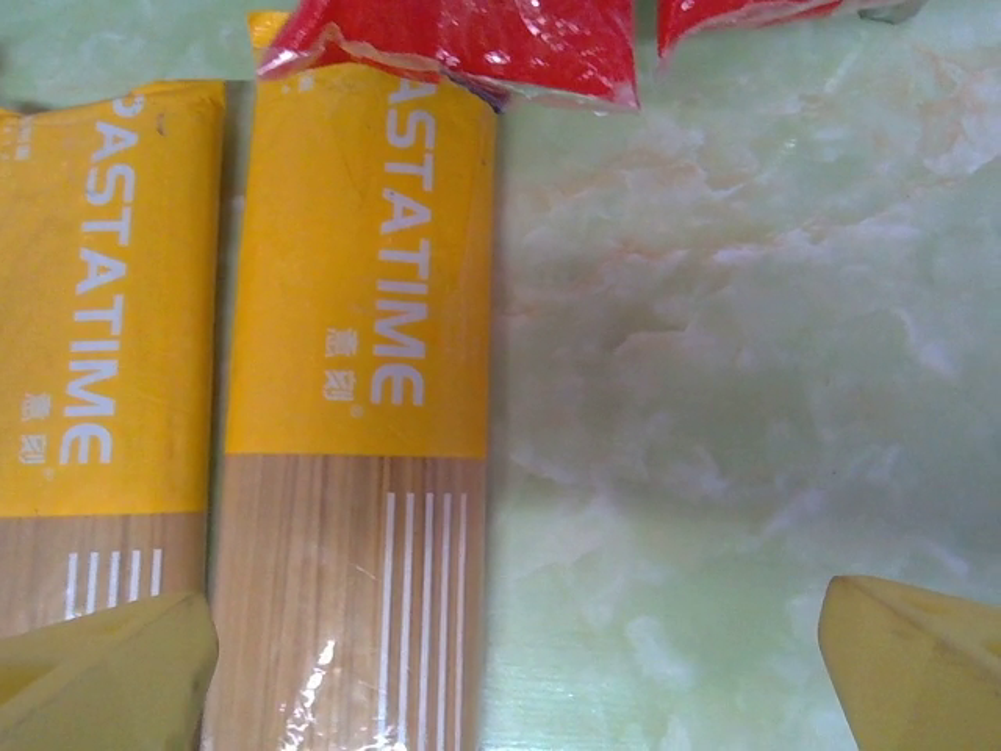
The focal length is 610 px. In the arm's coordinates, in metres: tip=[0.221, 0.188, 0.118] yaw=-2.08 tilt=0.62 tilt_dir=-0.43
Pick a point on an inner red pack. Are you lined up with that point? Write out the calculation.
Inner red pack: at (537, 47)
Going straight down, the gripper lands at: (535, 548)
Gap right in the picture ≈ 0.007 m
Gap up in the picture ≈ 0.116 m
Picture right, in the arm's axes = (cos(yaw), sin(yaw)) = (cos(-2.08), sin(-2.08)) = (-0.487, -0.873)
Picture up, in the arm's axes = (-sin(yaw), cos(yaw)) = (0.873, -0.487)
Move = gap right * picture right + gap up * picture up = 0.007 * (-0.487, -0.873) + 0.116 * (0.873, -0.487) = (0.098, -0.063) m
Goal = tip + move = (0.221, 0.188) + (0.098, -0.063) = (0.319, 0.125) m
Distance to move = sqrt(0.098^2 + (-0.063)^2) = 0.117 m
Lined up (within 0.02 m)? 0.117 >= 0.02, so no
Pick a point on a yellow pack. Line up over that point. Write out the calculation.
Yellow pack: at (110, 183)
Going straight down, the gripper lands at: (535, 548)
Gap right in the picture ≈ -0.134 m
Gap up in the picture ≈ 0.121 m
Picture right, in the arm's axes = (cos(yaw), sin(yaw)) = (cos(-2.08), sin(-2.08)) = (-0.487, -0.873)
Picture up, in the arm's axes = (-sin(yaw), cos(yaw)) = (0.873, -0.487)
Move = gap right * picture right + gap up * picture up = -0.134 * (-0.487, -0.873) + 0.121 * (0.873, -0.487) = (0.171, 0.058) m
Goal = tip + move = (0.221, 0.188) + (0.171, 0.058) = (0.392, 0.246) m
Distance to move = sqrt(0.171^2 + 0.058^2) = 0.181 m
Lined up already (within 0.02 m)? 0.181 >= 0.02, so no
